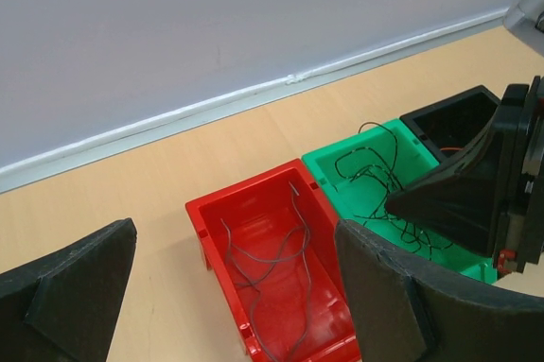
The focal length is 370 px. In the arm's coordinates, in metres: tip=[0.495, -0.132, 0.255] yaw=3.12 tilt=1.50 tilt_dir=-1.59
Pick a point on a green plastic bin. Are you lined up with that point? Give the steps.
Green plastic bin: at (356, 198)
Where the gripper would land, going straight down: (240, 326)
Gap right in the image ~ 0.130 m
Gap up in the image ~ 0.157 m
Image right, in the arm's axes = (cos(yaw), sin(yaw)) = (cos(3.12), sin(3.12)) = (-1.000, 0.022)
Image up, in the arm's axes = (-sin(yaw), cos(yaw)) = (-0.022, -1.000)
Move = gap right * image right + gap up * image up = 0.130 * (-1.000, 0.022) + 0.157 * (-0.022, -1.000) = (-0.133, -0.154) m
Target = tip + move = (0.495, -0.132) + (-0.133, -0.154) = (0.362, -0.286) m
Distance to move = sqrt((-0.133)**2 + (-0.154)**2) = 0.203 m
Lined up (within 0.02 m)? 0.203 >= 0.02, so no
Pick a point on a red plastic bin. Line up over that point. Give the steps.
Red plastic bin: at (255, 208)
Where the gripper would land, going straight down: (240, 326)
Gap right in the image ~ 0.014 m
Gap up in the image ~ 0.126 m
Image right, in the arm's axes = (cos(yaw), sin(yaw)) = (cos(3.12), sin(3.12)) = (-1.000, 0.022)
Image up, in the arm's axes = (-sin(yaw), cos(yaw)) = (-0.022, -1.000)
Move = gap right * image right + gap up * image up = 0.014 * (-1.000, 0.022) + 0.126 * (-0.022, -1.000) = (-0.017, -0.126) m
Target = tip + move = (0.495, -0.132) + (-0.017, -0.126) = (0.478, -0.258) m
Distance to move = sqrt((-0.017)**2 + (-0.126)**2) = 0.127 m
Lined up already (within 0.02 m)? 0.127 >= 0.02, so no
